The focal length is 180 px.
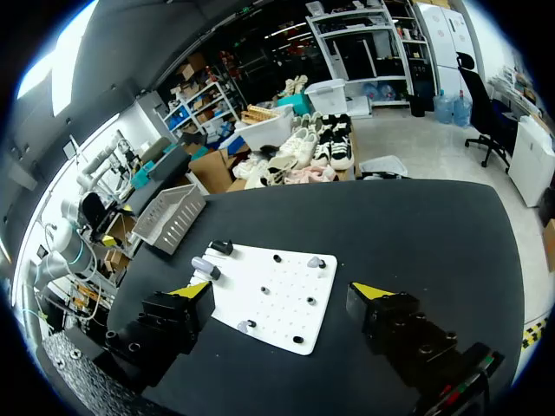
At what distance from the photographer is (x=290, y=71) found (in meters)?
2.652

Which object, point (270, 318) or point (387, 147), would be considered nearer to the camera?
point (270, 318)

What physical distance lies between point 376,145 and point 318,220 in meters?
1.859

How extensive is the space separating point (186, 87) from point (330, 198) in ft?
13.926

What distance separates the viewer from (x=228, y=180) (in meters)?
1.632

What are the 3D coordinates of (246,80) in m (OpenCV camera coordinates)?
(-0.725, -2.882, 2.990)

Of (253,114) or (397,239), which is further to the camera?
(253,114)

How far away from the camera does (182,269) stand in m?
0.416

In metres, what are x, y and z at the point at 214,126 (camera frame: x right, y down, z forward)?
(-1.369, -1.865, 3.250)

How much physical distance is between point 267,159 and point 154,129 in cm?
470.7

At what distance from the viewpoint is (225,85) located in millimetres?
2672

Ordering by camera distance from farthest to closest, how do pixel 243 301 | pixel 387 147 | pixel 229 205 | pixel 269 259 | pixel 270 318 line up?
1. pixel 387 147
2. pixel 229 205
3. pixel 269 259
4. pixel 243 301
5. pixel 270 318

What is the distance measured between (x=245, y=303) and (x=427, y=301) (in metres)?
0.283

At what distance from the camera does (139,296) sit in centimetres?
41.7

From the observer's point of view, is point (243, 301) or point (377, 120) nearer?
point (243, 301)

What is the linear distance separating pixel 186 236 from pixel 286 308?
0.408 m

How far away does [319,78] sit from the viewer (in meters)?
2.583

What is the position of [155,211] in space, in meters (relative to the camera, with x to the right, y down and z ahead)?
(-0.569, -0.026, 0.688)

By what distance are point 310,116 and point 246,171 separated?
2.095 feet

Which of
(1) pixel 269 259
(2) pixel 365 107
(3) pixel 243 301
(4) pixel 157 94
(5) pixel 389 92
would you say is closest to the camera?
(3) pixel 243 301

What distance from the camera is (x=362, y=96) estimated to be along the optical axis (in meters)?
1.333

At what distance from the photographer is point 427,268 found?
0.656ft

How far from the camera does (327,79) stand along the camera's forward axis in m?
2.545
